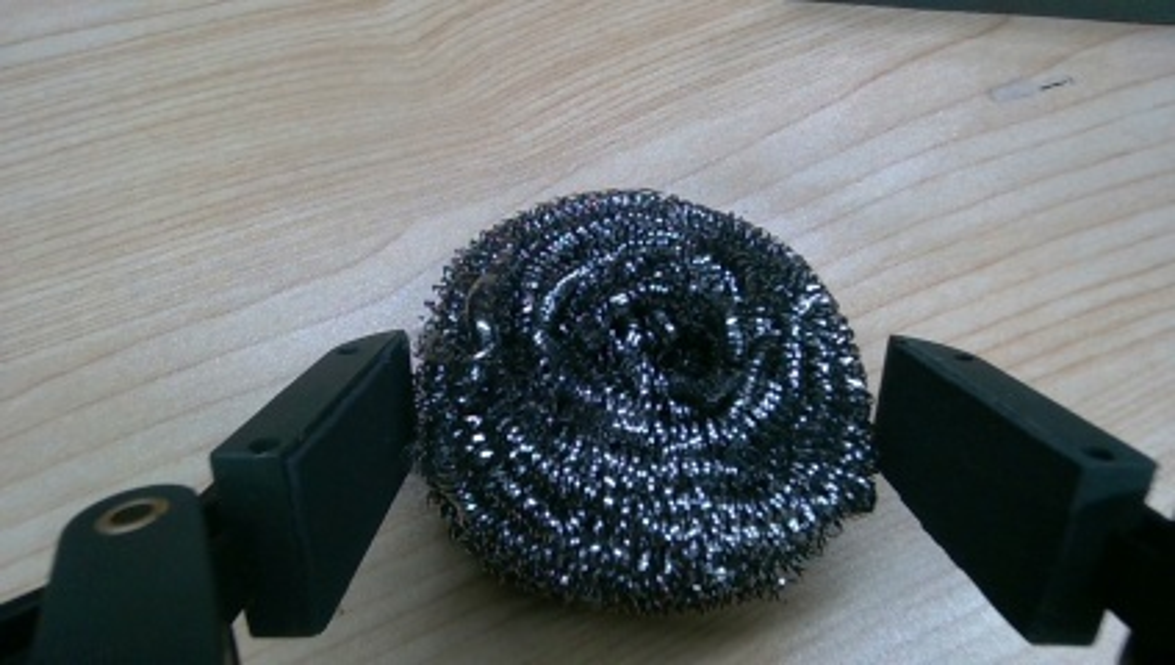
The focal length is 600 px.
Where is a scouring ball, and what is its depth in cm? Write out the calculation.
Pixel: (647, 461)
Edges: (645, 192), (645, 610)
Span in pixels = 610 − 192 = 418 px
Actual span ≈ 6.0 cm
Distance from the camera = focal length × actual span ÷ span in pixels = 600 × 6.0 ÷ 418 = 8.6 cm
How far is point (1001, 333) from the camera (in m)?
0.125
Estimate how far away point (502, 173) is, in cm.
13.5
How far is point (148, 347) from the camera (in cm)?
12.2
